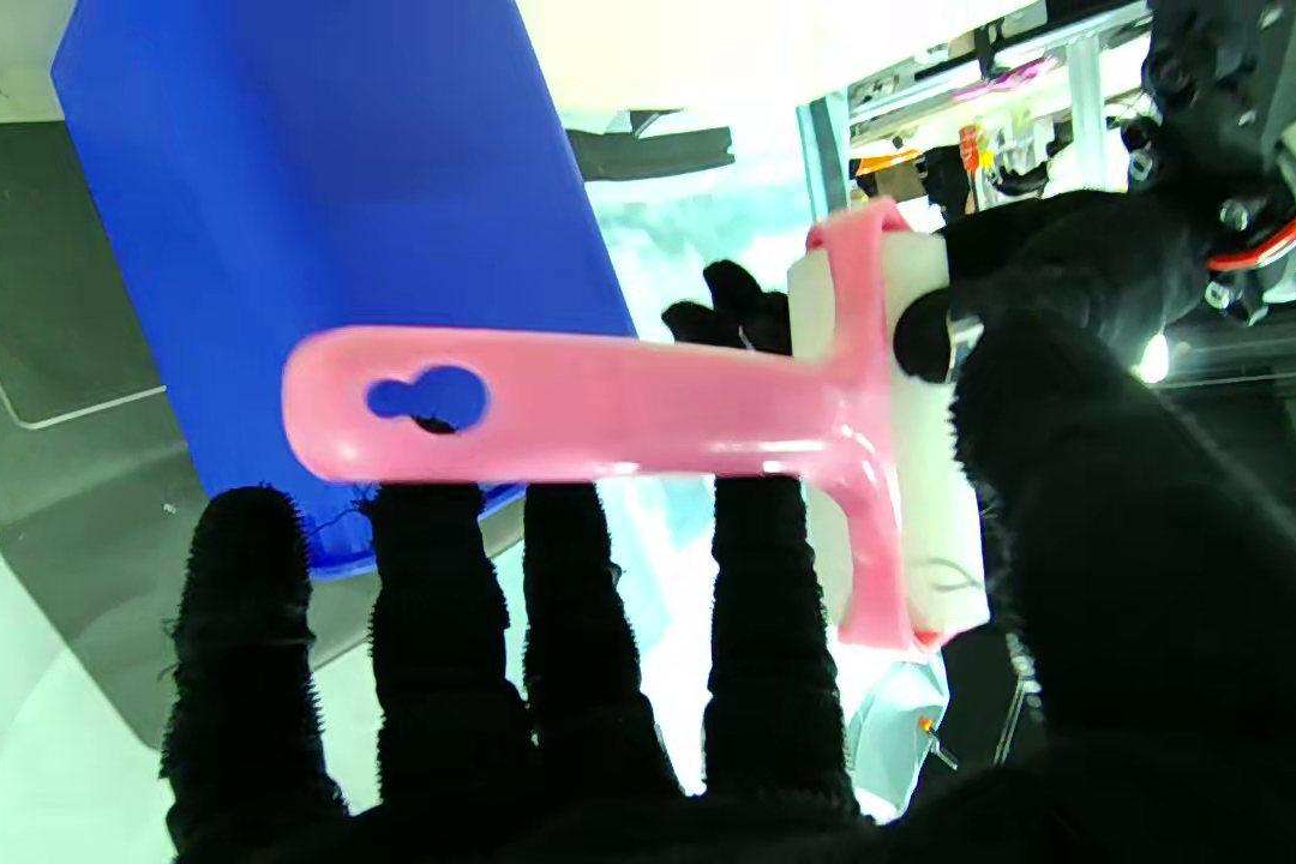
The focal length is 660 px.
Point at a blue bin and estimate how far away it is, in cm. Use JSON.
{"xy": [321, 142], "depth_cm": 24.6}
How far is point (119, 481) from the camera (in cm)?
41.0
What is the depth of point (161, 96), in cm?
24.1
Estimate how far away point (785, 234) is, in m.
1.049
